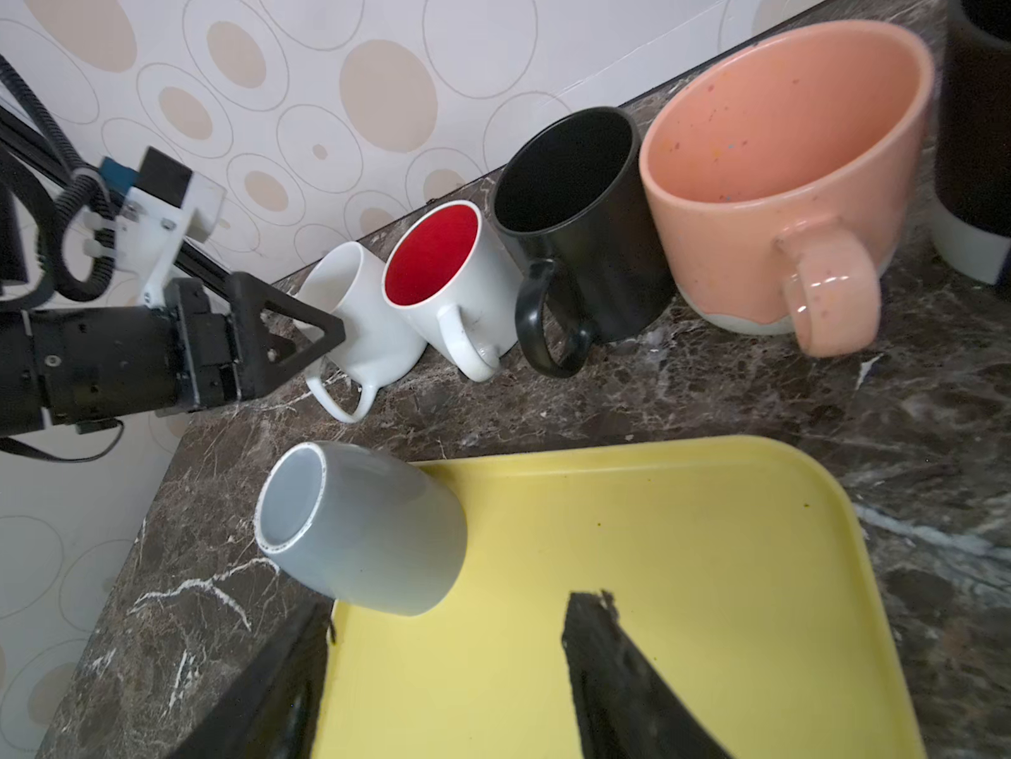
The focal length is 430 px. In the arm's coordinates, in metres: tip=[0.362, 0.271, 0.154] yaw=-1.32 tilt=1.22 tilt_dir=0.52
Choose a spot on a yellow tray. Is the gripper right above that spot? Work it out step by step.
Yellow tray: pixel (714, 528)
Where the gripper would land: (630, 669)
Gap right in the picture ≈ 0.050 m
Gap up in the picture ≈ 0.045 m
Picture right, in the arm's axes = (cos(yaw), sin(yaw)) = (cos(-1.32), sin(-1.32)) = (0.248, -0.969)
Picture up, in the arm's axes = (-sin(yaw), cos(yaw)) = (0.969, 0.248)
Move = gap right · picture right + gap up · picture up = 0.050 · (0.248, -0.969) + 0.045 · (0.969, 0.248) = (0.056, -0.037) m
Target = tip + move = (0.362, 0.271) + (0.056, -0.037) = (0.418, 0.234) m
Distance to move = √(0.056² + (-0.037)²) = 0.067 m
Lined up (within 0.02 m)? 0.067 ≥ 0.02, so no
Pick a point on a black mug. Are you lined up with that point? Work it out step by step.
Black mug: pixel (588, 238)
Where the gripper would land: (630, 669)
Gap right in the picture ≈ 0.048 m (measured parallel to the ground, though from here the point appears left of the landing spot)
Gap up in the picture ≈ 0.154 m
Picture right, in the arm's axes = (cos(yaw), sin(yaw)) = (cos(-1.32), sin(-1.32)) = (0.248, -0.969)
Picture up, in the arm's axes = (-sin(yaw), cos(yaw)) = (0.969, 0.248)
Move = gap right · picture right + gap up · picture up = 0.048 · (0.248, -0.969) + 0.154 · (0.969, 0.248) = (0.161, -0.008) m
Target = tip + move = (0.362, 0.271) + (0.161, -0.008) = (0.523, 0.263) m
Distance to move = √(0.161² + (-0.008)²) = 0.161 m
Lined up (within 0.02 m)? 0.161 ≥ 0.02, so no
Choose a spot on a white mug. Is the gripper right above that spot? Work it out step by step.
White mug: pixel (378, 354)
Where the gripper would land: (630, 669)
Gap right in the picture ≈ -0.132 m
Gap up in the picture ≈ 0.205 m
Picture right, in the arm's axes = (cos(yaw), sin(yaw)) = (cos(-1.32), sin(-1.32)) = (0.248, -0.969)
Picture up, in the arm's axes = (-sin(yaw), cos(yaw)) = (0.969, 0.248)
Move = gap right · picture right + gap up · picture up = -0.132 · (0.248, -0.969) + 0.205 · (0.969, 0.248) = (0.166, 0.179) m
Target = tip + move = (0.362, 0.271) + (0.166, 0.179) = (0.528, 0.450) m
Distance to move = √(0.166² + 0.179²) = 0.244 m
Lined up (within 0.02 m)? 0.244 ≥ 0.02, so no
